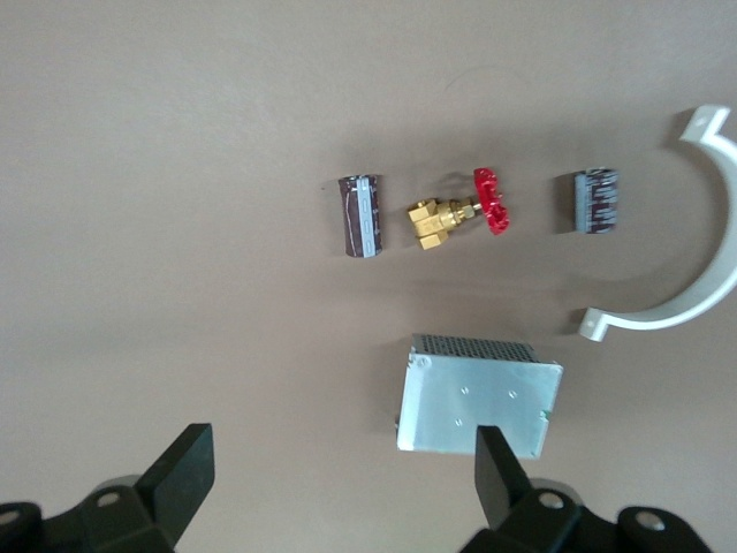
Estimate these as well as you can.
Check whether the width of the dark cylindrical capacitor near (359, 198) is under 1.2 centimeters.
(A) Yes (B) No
B
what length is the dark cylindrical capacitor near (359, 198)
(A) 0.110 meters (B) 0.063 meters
B
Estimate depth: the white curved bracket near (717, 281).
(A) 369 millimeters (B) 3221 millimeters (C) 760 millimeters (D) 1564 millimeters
A
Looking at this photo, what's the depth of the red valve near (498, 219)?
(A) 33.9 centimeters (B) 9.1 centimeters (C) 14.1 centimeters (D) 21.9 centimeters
A
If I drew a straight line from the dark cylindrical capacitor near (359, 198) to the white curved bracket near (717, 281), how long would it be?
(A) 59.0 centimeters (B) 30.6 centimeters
B
